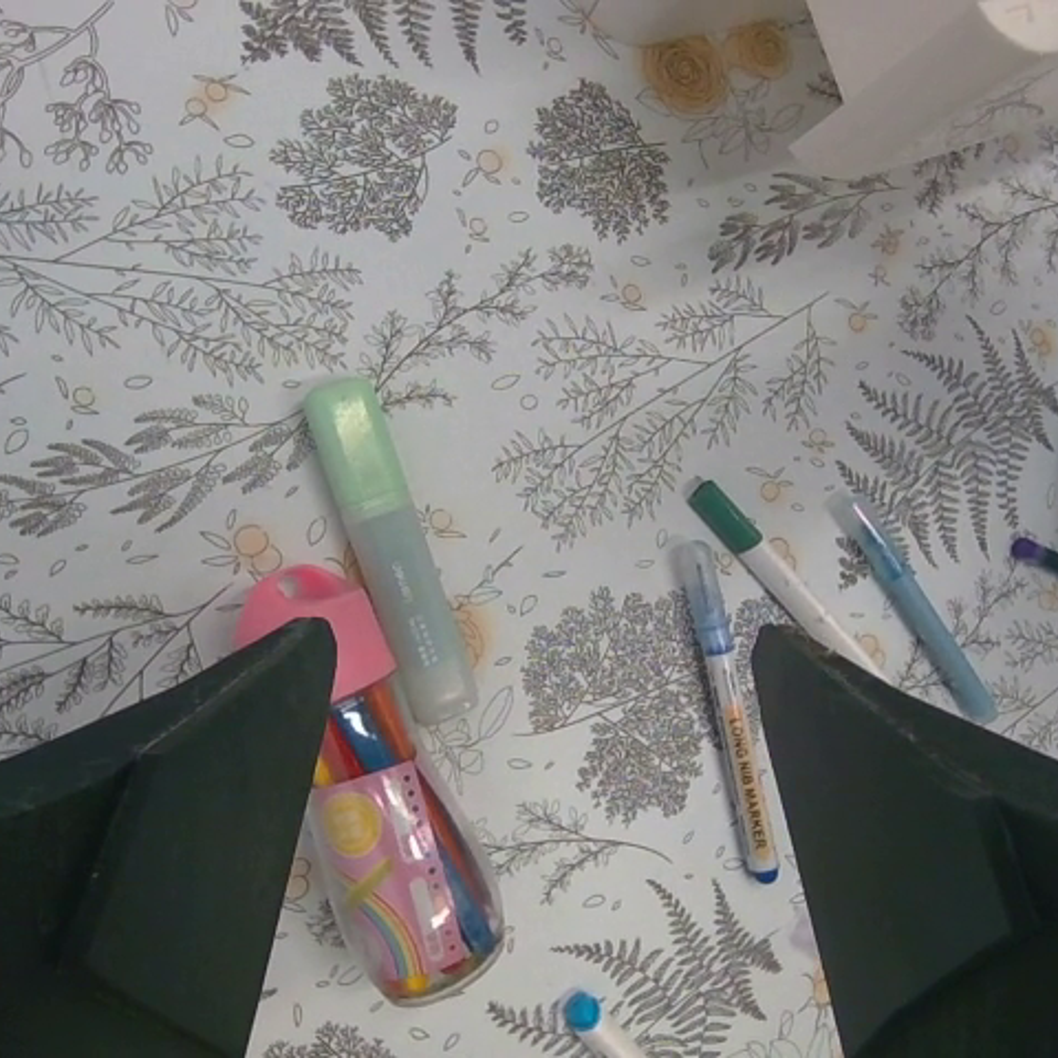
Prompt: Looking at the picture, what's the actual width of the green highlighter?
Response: 2.4 cm

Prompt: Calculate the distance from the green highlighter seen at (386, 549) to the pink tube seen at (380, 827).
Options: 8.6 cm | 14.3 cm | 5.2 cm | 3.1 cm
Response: 8.6 cm

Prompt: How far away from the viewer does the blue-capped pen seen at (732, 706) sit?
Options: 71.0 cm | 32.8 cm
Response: 32.8 cm

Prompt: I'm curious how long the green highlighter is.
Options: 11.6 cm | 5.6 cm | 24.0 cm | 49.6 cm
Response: 11.6 cm

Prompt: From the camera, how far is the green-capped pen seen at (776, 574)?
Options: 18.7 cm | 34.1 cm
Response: 34.1 cm

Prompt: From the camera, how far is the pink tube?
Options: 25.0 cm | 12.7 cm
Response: 25.0 cm

